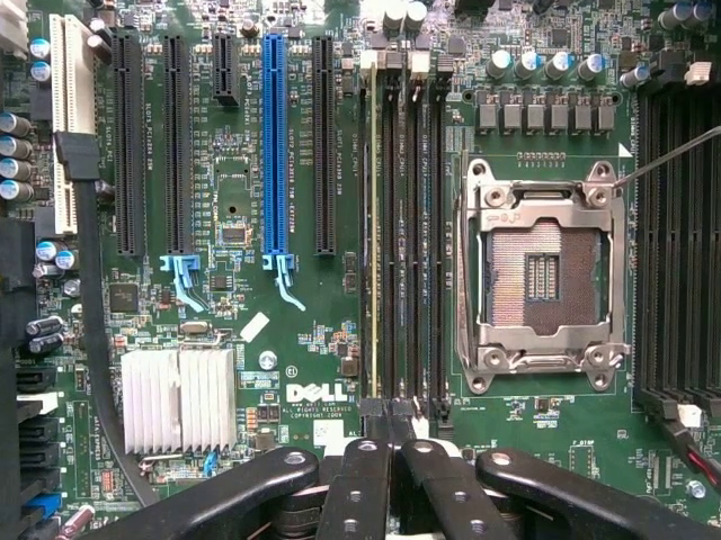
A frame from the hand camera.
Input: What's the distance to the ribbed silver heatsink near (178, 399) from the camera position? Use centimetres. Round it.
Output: 19 centimetres
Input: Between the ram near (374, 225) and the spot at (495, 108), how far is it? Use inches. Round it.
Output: 3 inches
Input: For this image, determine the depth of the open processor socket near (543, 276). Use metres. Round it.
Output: 0.20 metres
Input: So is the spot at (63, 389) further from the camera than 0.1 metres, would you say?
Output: yes
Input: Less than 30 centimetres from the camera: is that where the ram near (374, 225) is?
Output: yes
